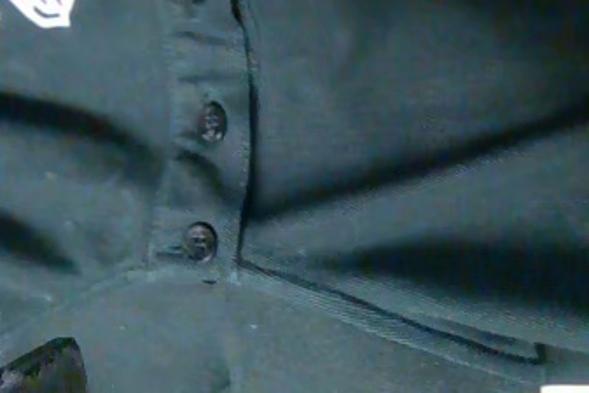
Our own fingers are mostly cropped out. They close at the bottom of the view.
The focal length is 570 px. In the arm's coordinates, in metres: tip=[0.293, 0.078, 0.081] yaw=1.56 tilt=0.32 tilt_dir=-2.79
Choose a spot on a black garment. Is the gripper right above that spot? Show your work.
Black garment: pixel (553, 72)
Where the gripper would land: (391, 254)
Error right in the picture: about 0.046 m
Error up in the picture: about 0.056 m
Picture right, in the arm's axes = (cos(yaw), sin(yaw)) = (cos(1.56), sin(1.56)) = (0.011, 1.000)
Picture up, in the arm's axes = (-sin(yaw), cos(yaw)) = (-1.000, 0.011)
Move = error right * picture right + error up * picture up = 0.046 * (0.011, 1.000) + 0.056 * (-1.000, 0.011) = (-0.055, 0.047) m
Target = tip + move = (0.293, 0.078) + (-0.055, 0.047) = (0.238, 0.125) m
Distance to move = sqrt((-0.055)^2 + 0.047^2) = 0.072 m
Lined up (within 0.02 m)? 0.072 >= 0.02, so no
